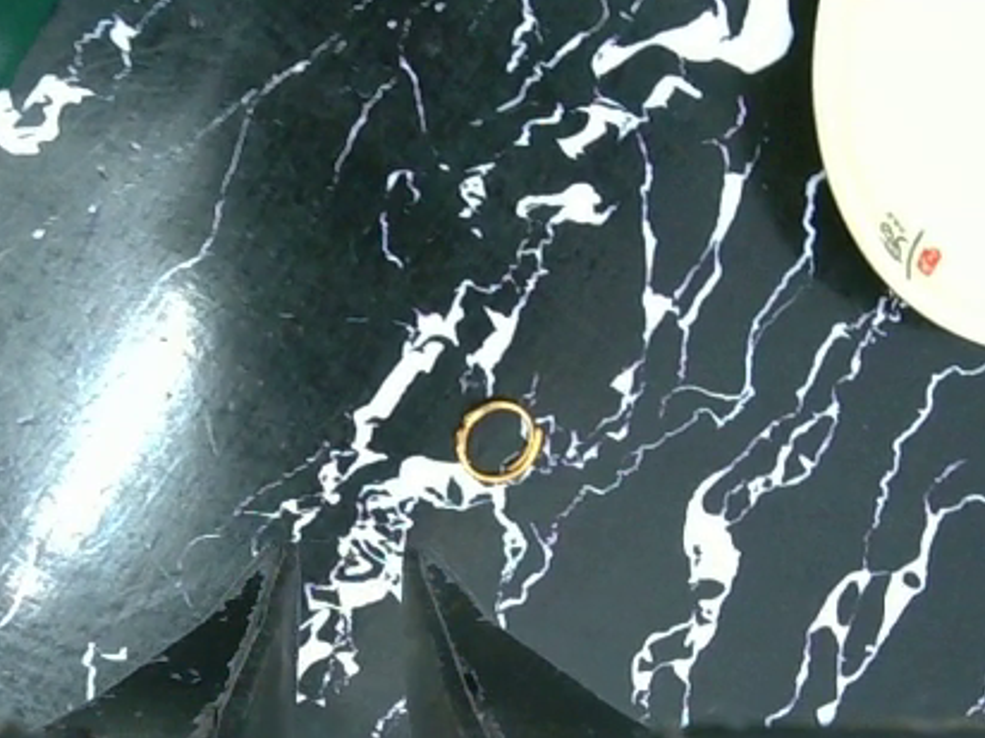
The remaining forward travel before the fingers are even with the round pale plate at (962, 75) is 13 centimetres.
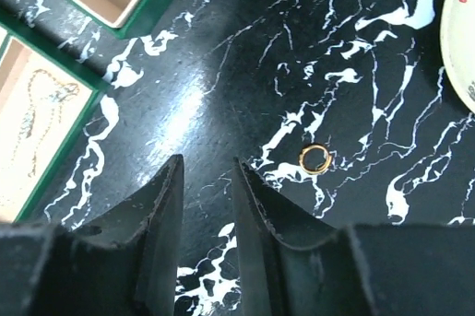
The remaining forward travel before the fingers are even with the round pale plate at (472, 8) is 11 centimetres.
